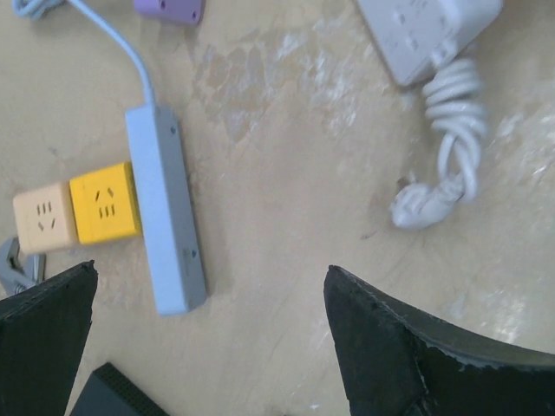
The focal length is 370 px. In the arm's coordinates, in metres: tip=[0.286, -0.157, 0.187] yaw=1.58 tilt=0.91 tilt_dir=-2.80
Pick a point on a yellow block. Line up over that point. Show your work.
Yellow block: pixel (103, 190)
Where the gripper would land: (298, 240)
Error right in the picture ≈ -0.146 m
Error up in the picture ≈ 0.041 m
Picture right, in the arm's axes = (cos(yaw), sin(yaw)) = (cos(1.58), sin(1.58)) = (-0.009, 1.000)
Picture up, in the arm's axes = (-sin(yaw), cos(yaw)) = (-1.000, -0.009)
Move = error right × picture right + error up × picture up = -0.146 × (-0.009, 1.000) + 0.041 × (-1.000, -0.009) = (-0.040, -0.146) m
Goal = tip + move = (0.286, -0.157) + (-0.040, -0.146) = (0.246, -0.303) m
Length of the move = √((-0.040)² + (-0.146)²) = 0.151 m
Lined up to begin with (within 0.02 m)? 0.151 ≥ 0.02, so no
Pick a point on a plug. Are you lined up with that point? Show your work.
Plug: pixel (156, 155)
Where the gripper would land: (298, 240)
Error right in the picture ≈ -0.101 m
Error up in the picture ≈ 0.068 m
Picture right, in the arm's axes = (cos(yaw), sin(yaw)) = (cos(1.58), sin(1.58)) = (-0.009, 1.000)
Picture up, in the arm's axes = (-sin(yaw), cos(yaw)) = (-1.000, -0.009)
Move = error right × picture right + error up × picture up = -0.101 × (-0.009, 1.000) + 0.068 × (-1.000, -0.009) = (-0.067, -0.102) m
Goal = tip + move = (0.286, -0.157) + (-0.067, -0.102) = (0.219, -0.259) m
Length of the move = √((-0.067)² + (-0.102)²) = 0.122 m
Lined up (within 0.02 m)? 0.122 ≥ 0.02, so no
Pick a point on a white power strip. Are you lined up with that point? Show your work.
White power strip: pixel (425, 29)
Where the gripper would land: (298, 240)
Error right in the picture ≈ 0.087 m
Error up in the picture ≈ 0.130 m
Picture right, in the arm's axes = (cos(yaw), sin(yaw)) = (cos(1.58), sin(1.58)) = (-0.009, 1.000)
Picture up, in the arm's axes = (-sin(yaw), cos(yaw)) = (-1.000, -0.009)
Move = error right × picture right + error up × picture up = 0.087 × (-0.009, 1.000) + 0.130 × (-1.000, -0.009) = (-0.131, 0.086) m
Goal = tip + move = (0.286, -0.157) + (-0.131, 0.086) = (0.155, -0.071) m
Length of the move = √((-0.131)² + 0.086²) = 0.157 m
Lined up (within 0.02 m)? 0.157 ≥ 0.02, so no
